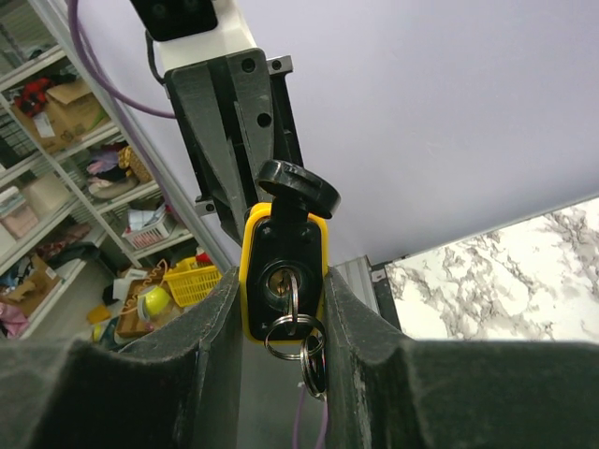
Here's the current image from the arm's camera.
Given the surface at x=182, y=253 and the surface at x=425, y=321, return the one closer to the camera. The surface at x=425, y=321
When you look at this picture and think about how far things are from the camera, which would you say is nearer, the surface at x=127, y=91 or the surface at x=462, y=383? The surface at x=462, y=383
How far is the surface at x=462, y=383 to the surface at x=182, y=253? 261.9 centimeters
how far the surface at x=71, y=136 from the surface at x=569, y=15 219.1 centimeters
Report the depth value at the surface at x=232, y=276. 13.2 centimeters
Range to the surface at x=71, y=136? 198.0 centimeters
